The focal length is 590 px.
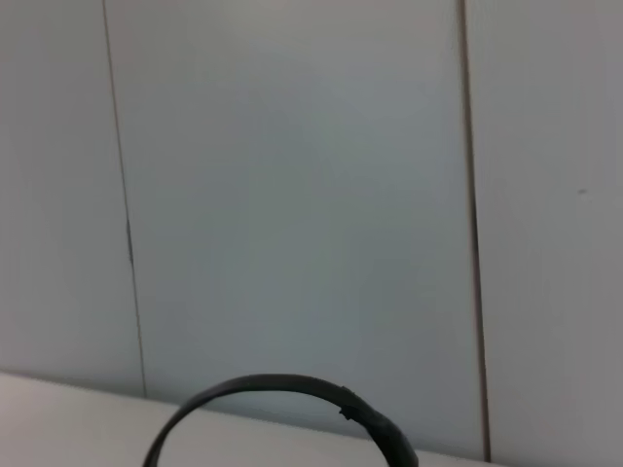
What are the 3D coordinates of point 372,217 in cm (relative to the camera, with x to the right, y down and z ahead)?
(4.7, -1.5, 51.0)

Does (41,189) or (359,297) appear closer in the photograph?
(359,297)

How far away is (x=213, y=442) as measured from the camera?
21.14 inches

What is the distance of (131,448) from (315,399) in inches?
6.74

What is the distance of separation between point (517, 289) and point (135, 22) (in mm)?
466

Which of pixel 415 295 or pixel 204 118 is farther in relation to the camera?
pixel 204 118

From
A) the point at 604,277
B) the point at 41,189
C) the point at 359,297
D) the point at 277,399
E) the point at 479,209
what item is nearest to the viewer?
the point at 604,277

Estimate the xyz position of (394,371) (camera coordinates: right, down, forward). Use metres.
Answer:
(0.067, 0.119, 0.516)

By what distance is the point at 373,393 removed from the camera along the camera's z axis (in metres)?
0.530

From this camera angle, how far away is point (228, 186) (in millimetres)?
588

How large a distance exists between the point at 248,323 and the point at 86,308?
0.783 ft

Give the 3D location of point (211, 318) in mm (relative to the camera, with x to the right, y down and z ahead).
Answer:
(-112, 88, 619)

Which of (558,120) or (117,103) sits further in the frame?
(117,103)

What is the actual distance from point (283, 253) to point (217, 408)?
0.191 meters

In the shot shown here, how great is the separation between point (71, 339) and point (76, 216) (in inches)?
6.04

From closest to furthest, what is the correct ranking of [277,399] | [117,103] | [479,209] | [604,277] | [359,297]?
[604,277], [479,209], [359,297], [277,399], [117,103]

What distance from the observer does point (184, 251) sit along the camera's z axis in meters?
0.627

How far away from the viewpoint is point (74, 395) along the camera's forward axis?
2.275ft

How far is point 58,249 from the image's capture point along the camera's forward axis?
0.722 metres

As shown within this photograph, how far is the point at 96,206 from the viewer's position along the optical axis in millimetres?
683

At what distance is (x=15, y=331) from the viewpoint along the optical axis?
782mm

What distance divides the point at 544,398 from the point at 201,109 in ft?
1.339

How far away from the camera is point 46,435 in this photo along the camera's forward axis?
57.5 cm
